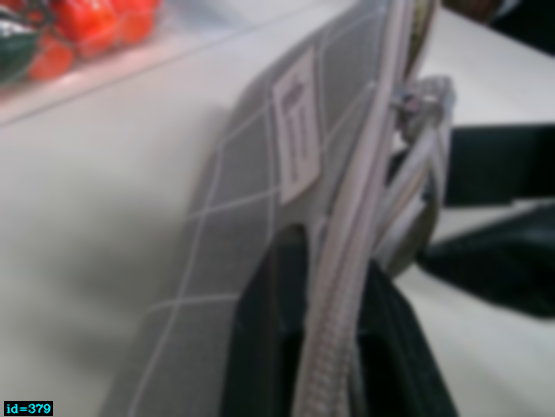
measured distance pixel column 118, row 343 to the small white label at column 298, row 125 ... 10 cm
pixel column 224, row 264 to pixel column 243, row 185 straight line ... 4 cm
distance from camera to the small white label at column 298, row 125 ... 13 cm
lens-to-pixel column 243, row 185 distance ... 14 cm
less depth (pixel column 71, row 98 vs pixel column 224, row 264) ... pixel column 224, row 264
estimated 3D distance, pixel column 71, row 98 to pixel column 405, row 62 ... 20 cm
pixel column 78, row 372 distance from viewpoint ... 11 cm
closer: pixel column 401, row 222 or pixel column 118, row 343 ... pixel column 401, row 222
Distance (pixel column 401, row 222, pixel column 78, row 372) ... 11 cm
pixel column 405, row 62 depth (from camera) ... 9 cm
